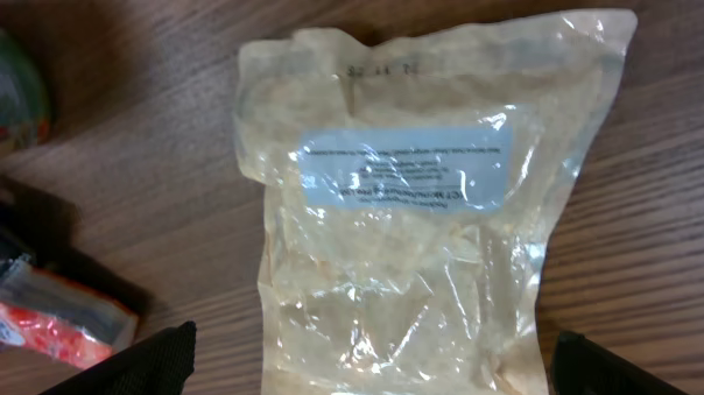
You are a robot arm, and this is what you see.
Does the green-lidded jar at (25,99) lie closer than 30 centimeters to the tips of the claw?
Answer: Yes.
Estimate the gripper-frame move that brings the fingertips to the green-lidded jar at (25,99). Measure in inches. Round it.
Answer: Left: 6 inches, then up: 2 inches, then forward: 4 inches.
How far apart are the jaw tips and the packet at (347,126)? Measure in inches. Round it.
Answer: 3 inches.
